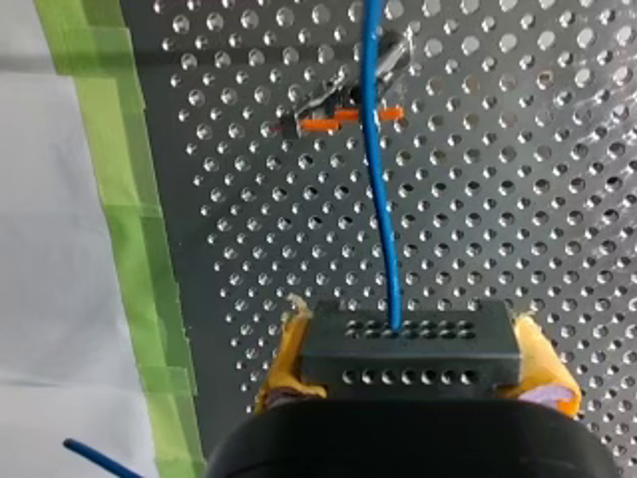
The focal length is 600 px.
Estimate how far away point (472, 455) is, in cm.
7.4
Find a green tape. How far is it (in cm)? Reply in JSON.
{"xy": [126, 247], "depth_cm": 40.3}
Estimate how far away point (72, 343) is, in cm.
45.1
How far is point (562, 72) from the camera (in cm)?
32.3
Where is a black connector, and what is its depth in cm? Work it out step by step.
Pixel: (411, 349)
Endpoints: (301, 349), (518, 349)
Apparent span = 518 - 301 = 217 px
Physical span ≈ 4.1 cm
Distance from the camera = focal length × physical span / apparent span = 600 × 4.1 / 217 = 11.3 cm
